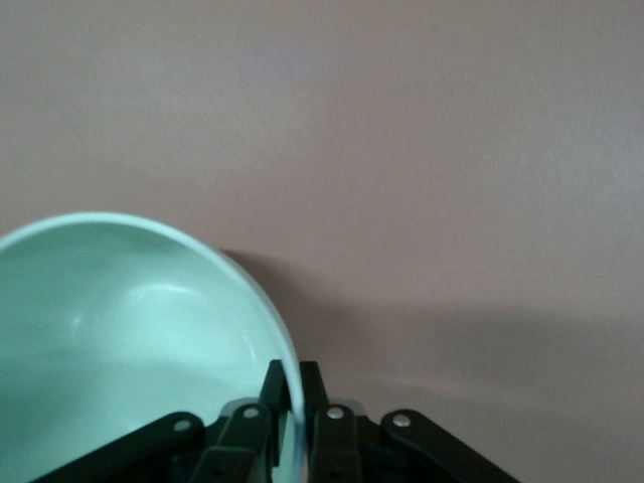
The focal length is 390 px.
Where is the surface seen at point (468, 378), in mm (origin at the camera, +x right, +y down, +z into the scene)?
(67, 63, 179)

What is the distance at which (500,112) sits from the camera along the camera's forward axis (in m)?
0.17

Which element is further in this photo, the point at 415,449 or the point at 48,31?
the point at 48,31

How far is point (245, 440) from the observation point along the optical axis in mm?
104

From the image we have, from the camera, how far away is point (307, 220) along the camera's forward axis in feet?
0.59

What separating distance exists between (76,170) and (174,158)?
0.05m

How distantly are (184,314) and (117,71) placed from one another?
117 millimetres

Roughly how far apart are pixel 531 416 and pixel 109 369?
0.640ft

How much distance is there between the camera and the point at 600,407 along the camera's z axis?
0.18 meters

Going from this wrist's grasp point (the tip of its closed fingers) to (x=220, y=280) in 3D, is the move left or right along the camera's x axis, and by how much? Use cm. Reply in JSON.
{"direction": "left", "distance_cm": 3.4}

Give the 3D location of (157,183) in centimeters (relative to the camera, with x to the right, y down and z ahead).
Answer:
(-7.8, -2.8, 18.1)

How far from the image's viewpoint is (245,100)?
0.18m

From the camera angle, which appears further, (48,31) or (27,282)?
(48,31)

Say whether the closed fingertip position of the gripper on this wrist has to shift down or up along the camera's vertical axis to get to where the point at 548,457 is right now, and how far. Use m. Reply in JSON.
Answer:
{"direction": "down", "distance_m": 0.040}

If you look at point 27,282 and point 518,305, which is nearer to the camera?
point 27,282

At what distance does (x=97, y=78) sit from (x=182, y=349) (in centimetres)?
13.2

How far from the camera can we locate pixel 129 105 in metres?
0.18

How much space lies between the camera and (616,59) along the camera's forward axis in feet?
0.55

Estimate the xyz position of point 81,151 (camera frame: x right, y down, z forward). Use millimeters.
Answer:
(-115, -43, 182)

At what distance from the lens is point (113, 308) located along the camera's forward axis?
0.568ft

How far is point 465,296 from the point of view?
177 millimetres

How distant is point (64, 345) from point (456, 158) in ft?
0.62

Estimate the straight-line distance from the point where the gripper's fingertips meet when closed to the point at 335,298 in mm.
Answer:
41

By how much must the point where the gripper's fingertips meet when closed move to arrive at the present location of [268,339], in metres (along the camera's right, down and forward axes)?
(-0.014, -0.017, 0.008)

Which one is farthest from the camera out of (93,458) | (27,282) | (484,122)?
(484,122)

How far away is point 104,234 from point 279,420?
0.313 feet

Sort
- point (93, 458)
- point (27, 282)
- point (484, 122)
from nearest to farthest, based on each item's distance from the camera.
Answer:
point (93, 458) → point (27, 282) → point (484, 122)
